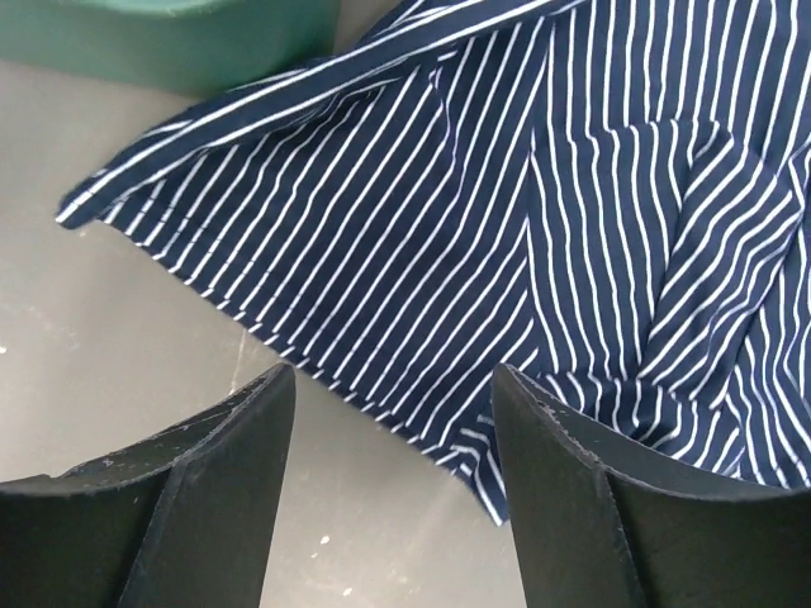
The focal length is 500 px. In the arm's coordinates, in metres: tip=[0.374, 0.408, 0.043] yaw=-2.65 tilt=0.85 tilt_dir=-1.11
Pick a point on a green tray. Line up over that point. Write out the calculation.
Green tray: pixel (198, 47)
Going straight down, the gripper lands at: (392, 366)
Error right in the picture ≈ -0.046 m
Error up in the picture ≈ 0.081 m
Picture right, in the arm's axes = (cos(yaw), sin(yaw)) = (cos(-2.65), sin(-2.65)) = (-0.882, -0.472)
Picture up, in the arm's axes = (-sin(yaw), cos(yaw)) = (0.472, -0.882)
Move = error right · picture right + error up · picture up = -0.046 · (-0.882, -0.472) + 0.081 · (0.472, -0.882) = (0.079, -0.050) m
Target = tip + move = (0.374, 0.408) + (0.079, -0.050) = (0.453, 0.358) m
Distance to move = √(0.079² + (-0.050)²) = 0.093 m
Lined up already (within 0.02 m)? 0.093 ≥ 0.02, so no
